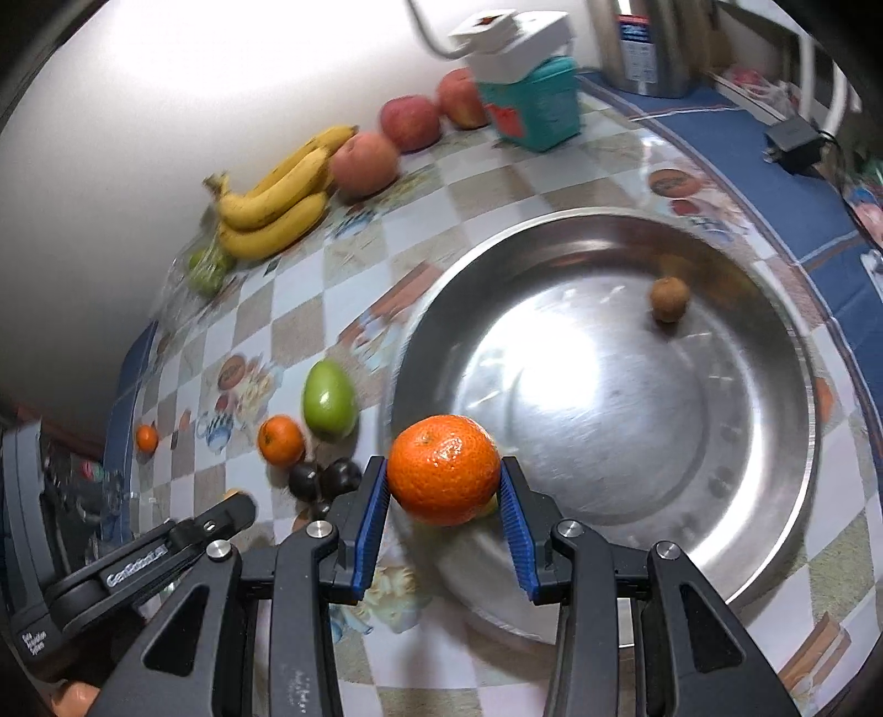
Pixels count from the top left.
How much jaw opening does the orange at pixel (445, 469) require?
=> 38 mm
